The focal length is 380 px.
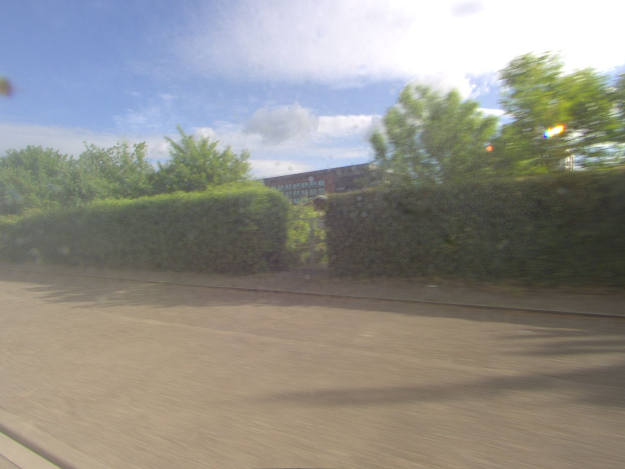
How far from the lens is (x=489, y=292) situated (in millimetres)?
7526

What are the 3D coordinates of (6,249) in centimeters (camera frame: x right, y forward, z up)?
(-1606, 1936, -75)

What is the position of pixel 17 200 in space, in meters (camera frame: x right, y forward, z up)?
(-21.54, 27.06, 2.40)

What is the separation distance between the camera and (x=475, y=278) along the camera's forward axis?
791cm

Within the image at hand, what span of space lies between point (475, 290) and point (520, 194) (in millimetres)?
1953

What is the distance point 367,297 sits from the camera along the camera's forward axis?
24.2 feet

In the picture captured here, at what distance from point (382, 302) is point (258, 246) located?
15.1ft

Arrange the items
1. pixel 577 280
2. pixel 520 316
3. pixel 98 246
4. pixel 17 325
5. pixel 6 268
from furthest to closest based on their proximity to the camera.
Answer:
pixel 6 268 → pixel 98 246 → pixel 577 280 → pixel 17 325 → pixel 520 316

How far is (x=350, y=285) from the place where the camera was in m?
8.74

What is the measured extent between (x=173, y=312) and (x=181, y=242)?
5.19 m

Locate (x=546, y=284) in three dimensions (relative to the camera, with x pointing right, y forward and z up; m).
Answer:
(4.30, 7.28, -0.89)

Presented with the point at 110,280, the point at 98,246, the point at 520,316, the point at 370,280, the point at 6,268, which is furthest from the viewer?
the point at 6,268

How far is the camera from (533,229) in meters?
7.38

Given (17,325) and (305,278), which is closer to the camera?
(17,325)

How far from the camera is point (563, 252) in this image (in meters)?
7.15

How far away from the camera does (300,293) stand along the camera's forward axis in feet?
26.3

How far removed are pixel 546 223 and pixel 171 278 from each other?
30.3ft

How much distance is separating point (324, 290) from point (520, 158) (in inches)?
216

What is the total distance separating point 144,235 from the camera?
12.4m

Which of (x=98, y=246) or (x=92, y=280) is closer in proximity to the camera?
(x=92, y=280)

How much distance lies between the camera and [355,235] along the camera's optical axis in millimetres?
9242

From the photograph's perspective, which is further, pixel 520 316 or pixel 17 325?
pixel 17 325

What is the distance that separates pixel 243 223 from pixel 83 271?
7.27 metres
